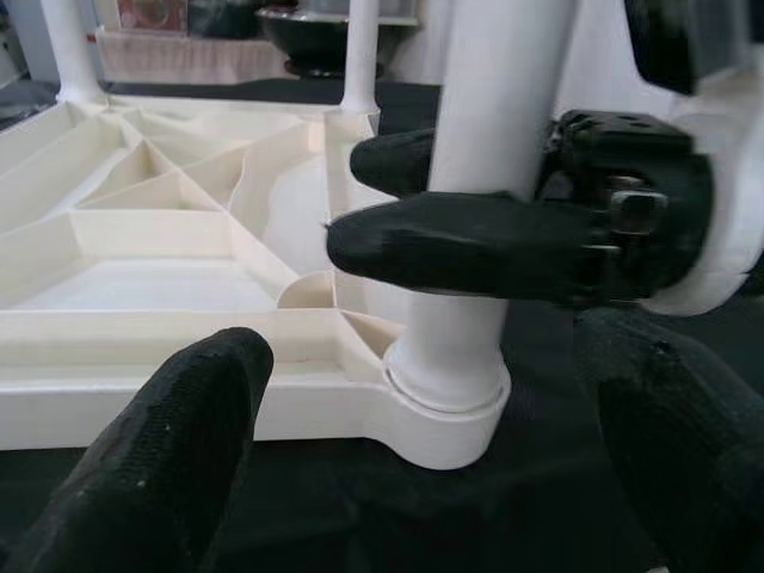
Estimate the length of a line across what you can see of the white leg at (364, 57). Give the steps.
Actual size ≈ 3.7 cm
Edges: (346, 57), (376, 57)
Size in pixels = 376 − 346 = 30 px
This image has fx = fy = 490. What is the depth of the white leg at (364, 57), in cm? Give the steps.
Distance = focal length × actual size / size in pixels = 490 × 3.7 / 30 = 60.4 cm
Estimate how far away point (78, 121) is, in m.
0.483
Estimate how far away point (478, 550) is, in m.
0.171
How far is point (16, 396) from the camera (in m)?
0.163
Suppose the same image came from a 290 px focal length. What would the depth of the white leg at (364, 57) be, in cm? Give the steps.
Distance = focal length × actual size / size in pixels = 290 × 3.7 / 30 = 35.8 cm
